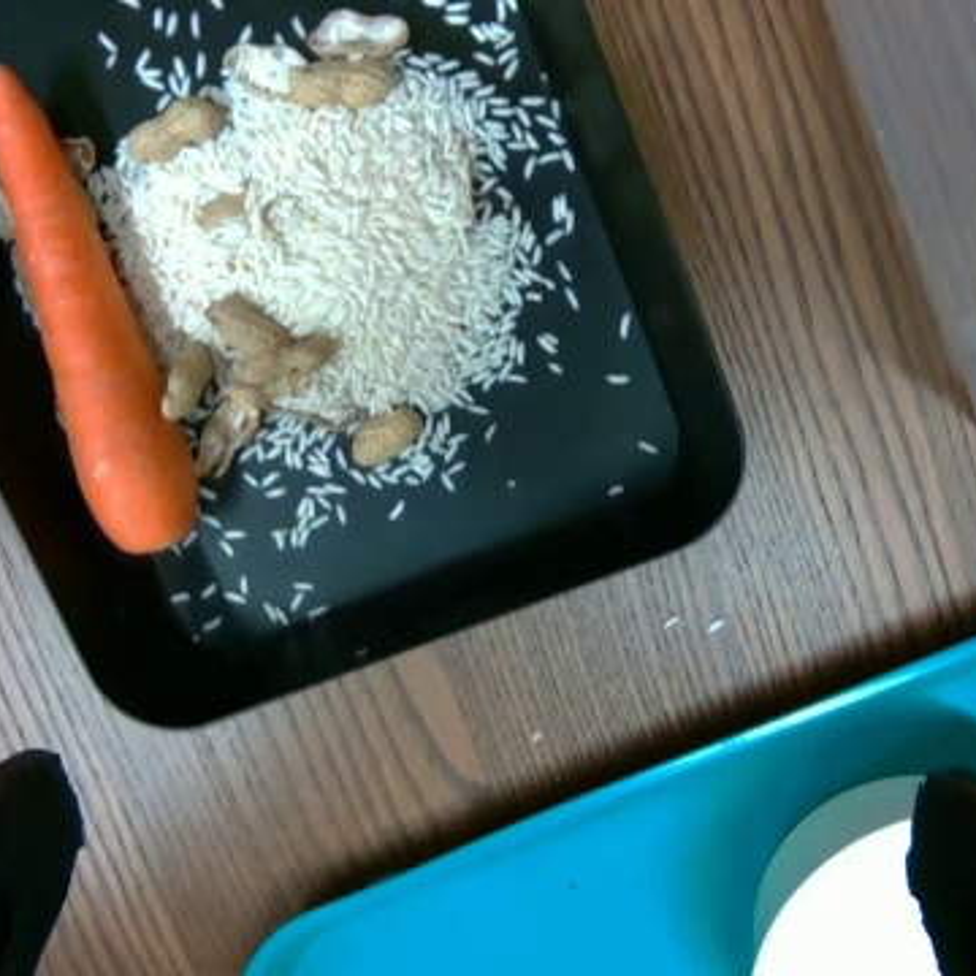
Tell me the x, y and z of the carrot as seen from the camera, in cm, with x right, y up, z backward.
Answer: (-10.0, 1.2, -24.0)
